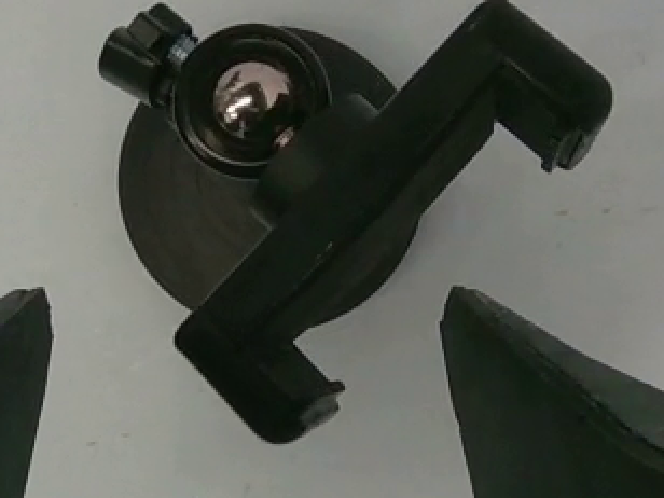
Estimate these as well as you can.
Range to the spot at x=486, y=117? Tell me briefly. Estimated at 13.3 cm.
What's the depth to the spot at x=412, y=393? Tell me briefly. Looks like 32.2 cm.
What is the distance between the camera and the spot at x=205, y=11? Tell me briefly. Close to 32.0 cm.
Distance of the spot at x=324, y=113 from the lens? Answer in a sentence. That's 13.6 cm.
